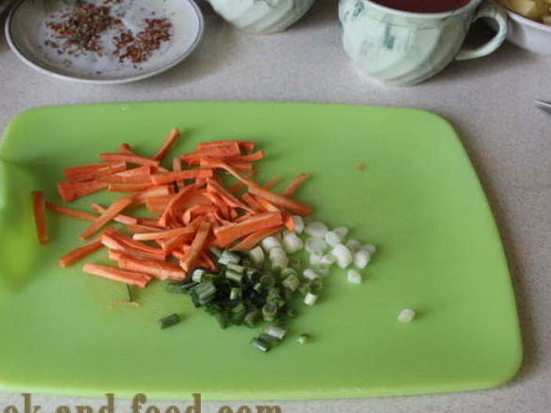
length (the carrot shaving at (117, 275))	4.1 cm.
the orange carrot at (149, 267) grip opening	0.8 cm.
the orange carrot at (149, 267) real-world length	4.6 cm.
